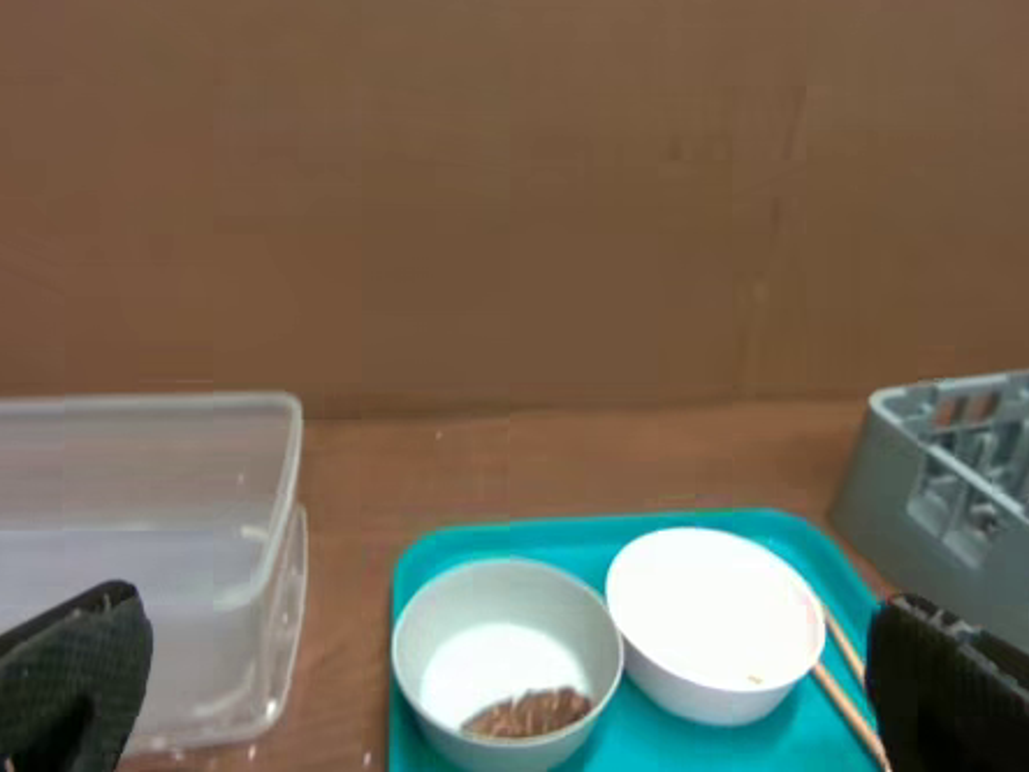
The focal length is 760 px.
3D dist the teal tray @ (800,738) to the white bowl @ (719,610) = 0.084 m
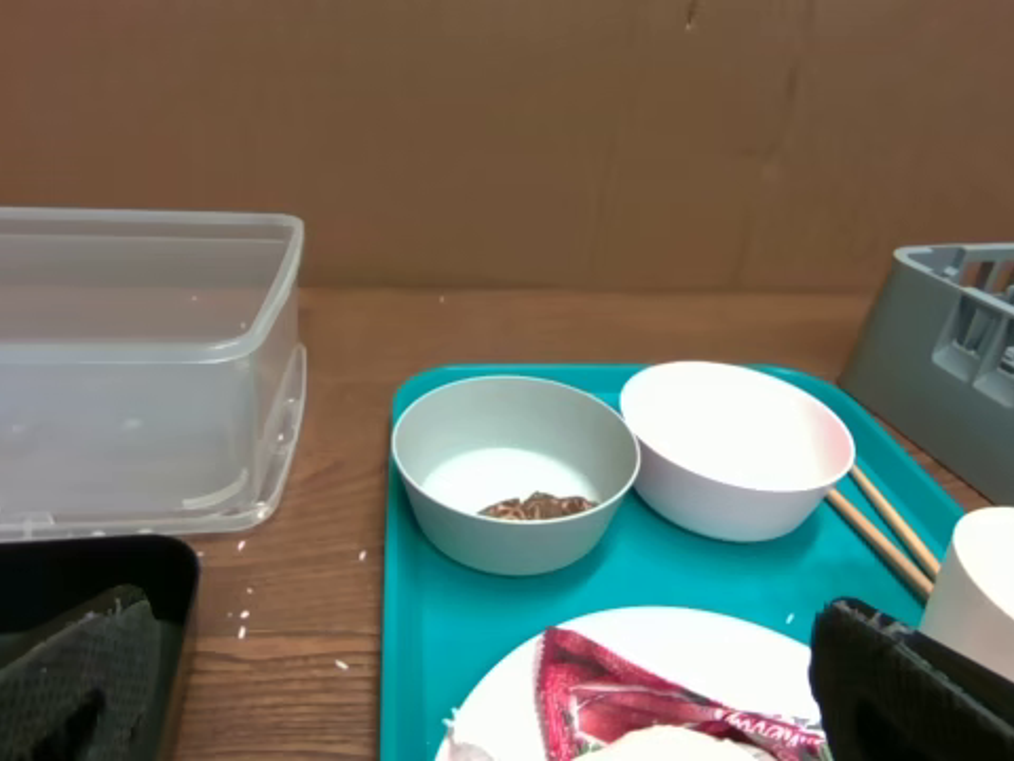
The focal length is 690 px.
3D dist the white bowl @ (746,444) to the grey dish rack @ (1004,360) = 0.157 m
